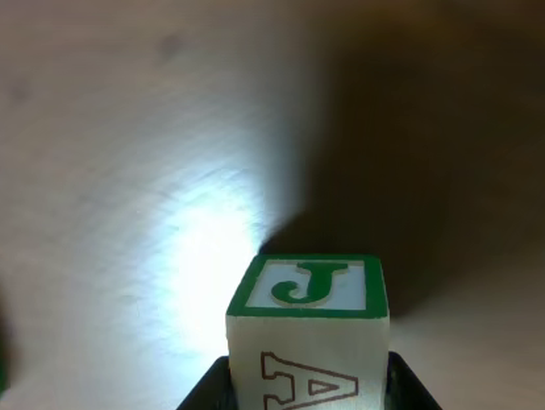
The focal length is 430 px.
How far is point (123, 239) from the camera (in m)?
0.107
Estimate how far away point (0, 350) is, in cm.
12.5
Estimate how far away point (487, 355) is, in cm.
10.8
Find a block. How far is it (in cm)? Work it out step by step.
Location: (307, 314)
Endpoints: (230, 349), (388, 353)
Apparent size = √((388 − 230)² + (353 − 349)²) = 158 px
Physical size ≈ 2.9 cm
Depth = focal length × physical size / apparent size = 430 × 2.9 / 158 = 7.9 cm
